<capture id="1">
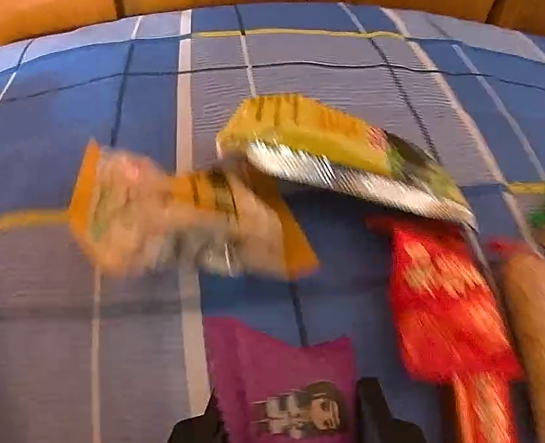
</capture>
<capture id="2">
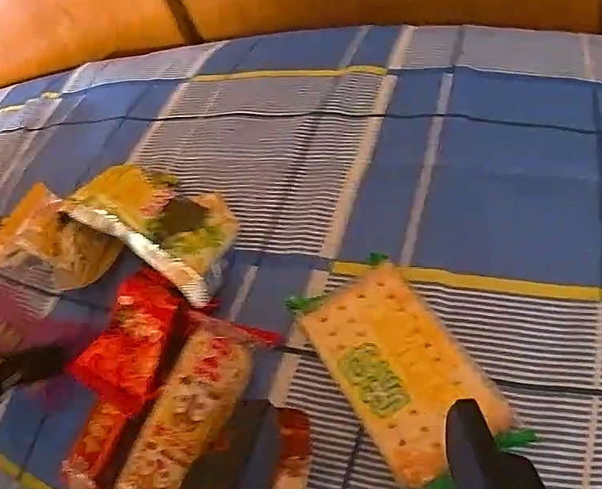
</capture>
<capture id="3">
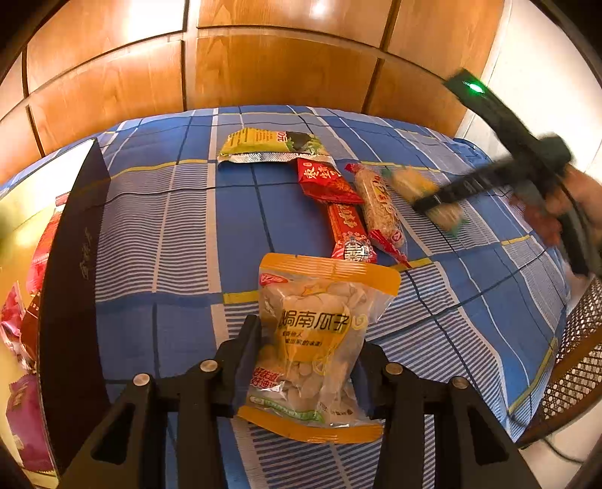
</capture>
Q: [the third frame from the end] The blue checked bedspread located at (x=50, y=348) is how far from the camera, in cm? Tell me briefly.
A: About 13.0 cm.
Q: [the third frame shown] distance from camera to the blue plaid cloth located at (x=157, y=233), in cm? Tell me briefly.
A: Its depth is about 14.4 cm.
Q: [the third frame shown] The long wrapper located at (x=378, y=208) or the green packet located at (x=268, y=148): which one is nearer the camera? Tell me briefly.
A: Pretty sure it's the long wrapper.
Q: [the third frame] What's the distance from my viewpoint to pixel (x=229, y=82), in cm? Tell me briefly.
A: Estimated at 31.2 cm.
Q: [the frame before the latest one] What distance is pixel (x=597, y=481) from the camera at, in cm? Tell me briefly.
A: It's about 14.4 cm away.
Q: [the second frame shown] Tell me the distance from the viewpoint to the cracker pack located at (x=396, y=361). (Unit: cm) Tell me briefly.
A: Approximately 18.4 cm.
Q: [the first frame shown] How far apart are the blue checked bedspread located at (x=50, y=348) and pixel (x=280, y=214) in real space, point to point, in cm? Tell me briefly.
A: Roughly 10.5 cm in a straight line.
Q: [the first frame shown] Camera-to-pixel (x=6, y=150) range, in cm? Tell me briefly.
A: 19.0 cm from the camera.
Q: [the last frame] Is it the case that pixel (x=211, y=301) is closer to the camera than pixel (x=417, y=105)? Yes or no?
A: Yes.
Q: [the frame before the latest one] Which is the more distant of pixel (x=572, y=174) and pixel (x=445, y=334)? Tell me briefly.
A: Pixel (x=572, y=174) is more distant.
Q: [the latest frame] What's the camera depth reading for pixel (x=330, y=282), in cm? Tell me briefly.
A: 10.1 cm or so.
